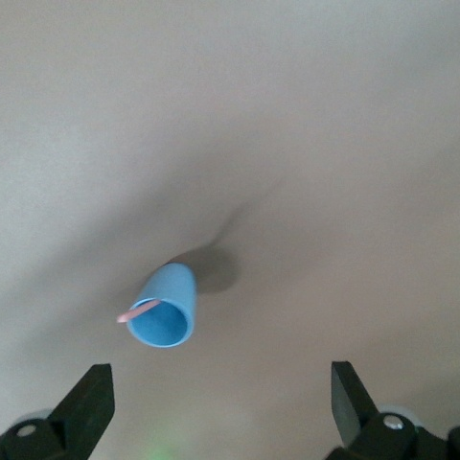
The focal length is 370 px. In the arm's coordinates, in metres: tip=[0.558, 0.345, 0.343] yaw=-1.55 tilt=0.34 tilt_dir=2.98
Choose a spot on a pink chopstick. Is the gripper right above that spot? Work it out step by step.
Pink chopstick: pixel (148, 306)
Spot straight below the gripper: (253, 160)
Error right in the image: about -0.122 m
Error up in the image: about -0.146 m
Image right, in the arm's axes = (cos(yaw), sin(yaw)) = (cos(-1.55), sin(-1.55)) = (0.021, -1.000)
Image up, in the arm's axes = (-sin(yaw), cos(yaw)) = (1.000, 0.021)
Move = error right * image right + error up * image up = -0.122 * (0.021, -1.000) + (-0.146) * (1.000, 0.021) = (-0.149, 0.119) m
Goal = tip + move = (0.558, 0.345) + (-0.149, 0.119) = (0.409, 0.464) m
Distance to move = sqrt((-0.149)^2 + 0.119^2) = 0.191 m
Lined up (within 0.02 m)? 0.191 >= 0.02, so no
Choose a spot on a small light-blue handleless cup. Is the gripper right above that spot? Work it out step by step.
Small light-blue handleless cup: pixel (165, 326)
Spot straight below the gripper: (253, 160)
Error right in the image: about -0.113 m
Error up in the image: about -0.201 m
Image right, in the arm's axes = (cos(yaw), sin(yaw)) = (cos(-1.55), sin(-1.55)) = (0.021, -1.000)
Image up, in the arm's axes = (-sin(yaw), cos(yaw)) = (1.000, 0.021)
Move = error right * image right + error up * image up = -0.113 * (0.021, -1.000) + (-0.201) * (1.000, 0.021) = (-0.203, 0.109) m
Goal = tip + move = (0.558, 0.345) + (-0.203, 0.109) = (0.355, 0.454) m
Distance to move = sqrt((-0.203)^2 + 0.109^2) = 0.230 m
Lined up (within 0.02 m)? 0.230 >= 0.02, so no
